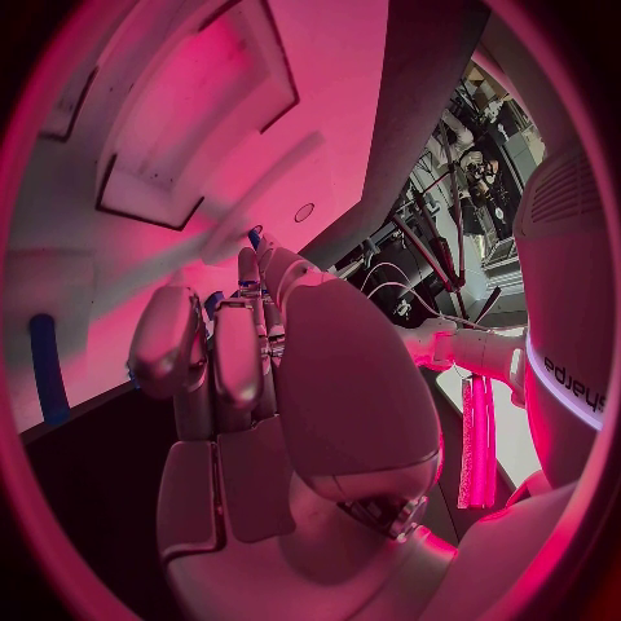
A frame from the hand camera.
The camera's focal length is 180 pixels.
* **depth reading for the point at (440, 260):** 58.6 cm
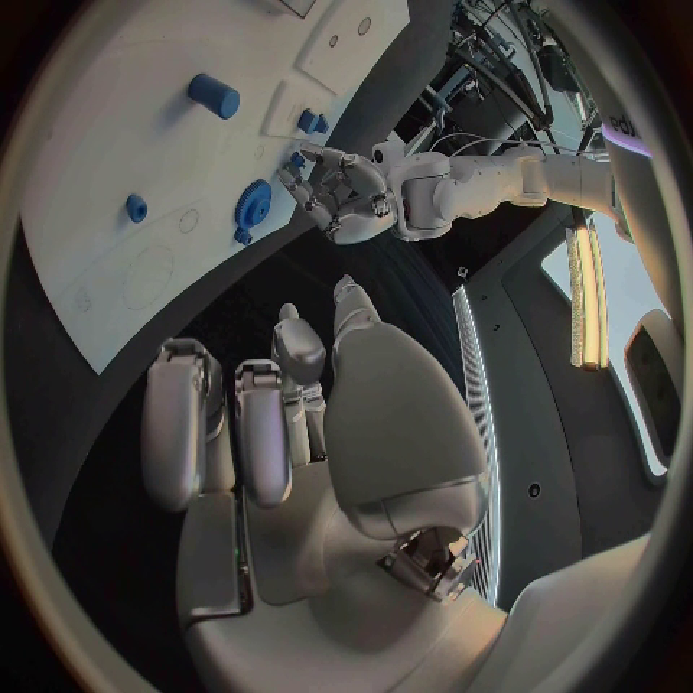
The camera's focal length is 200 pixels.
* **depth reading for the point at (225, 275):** 29.1 cm
